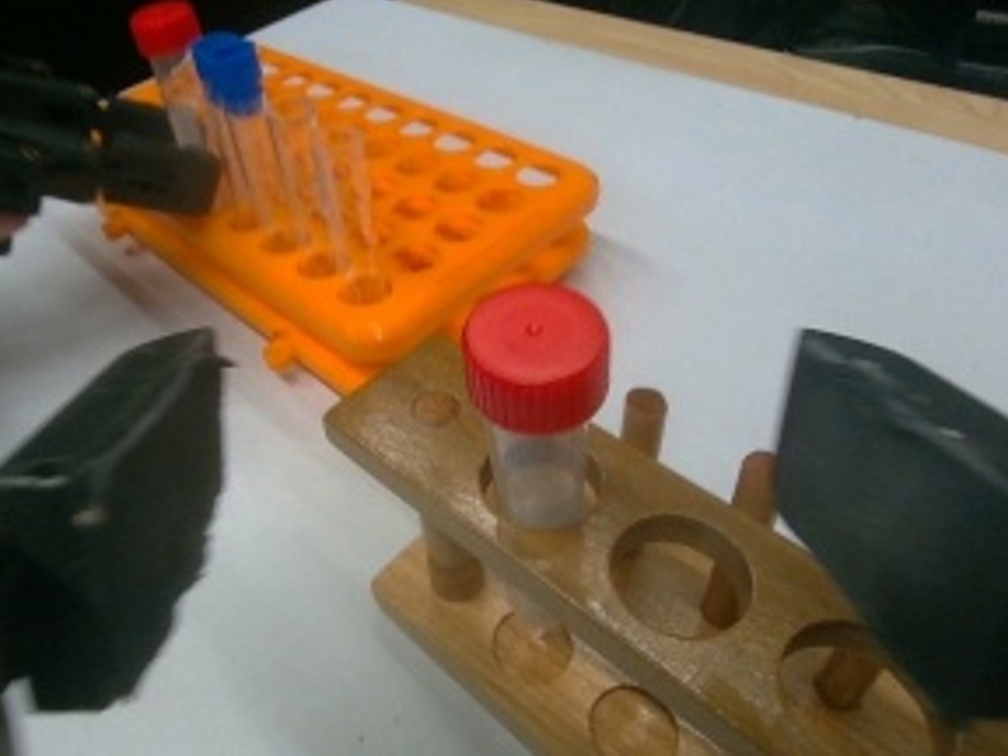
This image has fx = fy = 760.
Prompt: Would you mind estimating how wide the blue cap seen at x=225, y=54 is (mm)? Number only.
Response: 19

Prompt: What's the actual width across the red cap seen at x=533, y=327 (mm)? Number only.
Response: 19

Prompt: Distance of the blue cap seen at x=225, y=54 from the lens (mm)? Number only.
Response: 233

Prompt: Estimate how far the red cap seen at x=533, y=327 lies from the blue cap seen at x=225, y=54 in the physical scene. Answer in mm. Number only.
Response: 170

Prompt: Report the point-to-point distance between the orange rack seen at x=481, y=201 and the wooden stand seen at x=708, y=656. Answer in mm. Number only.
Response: 200

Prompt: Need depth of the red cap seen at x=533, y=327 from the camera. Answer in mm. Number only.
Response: 106

